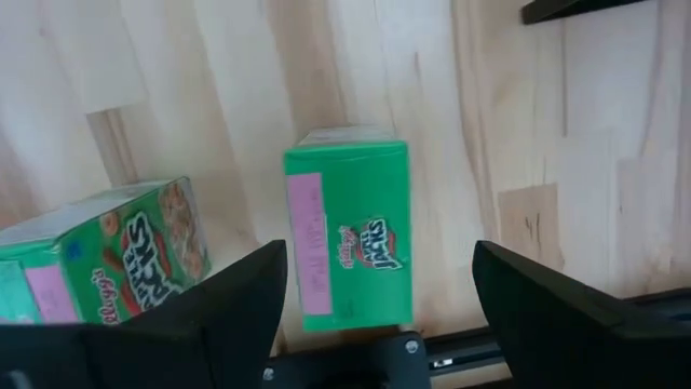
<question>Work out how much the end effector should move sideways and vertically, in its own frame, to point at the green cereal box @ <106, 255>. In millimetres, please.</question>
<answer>Left: 115 millimetres, down: 20 millimetres</answer>
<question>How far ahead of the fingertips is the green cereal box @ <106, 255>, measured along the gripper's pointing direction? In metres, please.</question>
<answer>0.034 metres</answer>
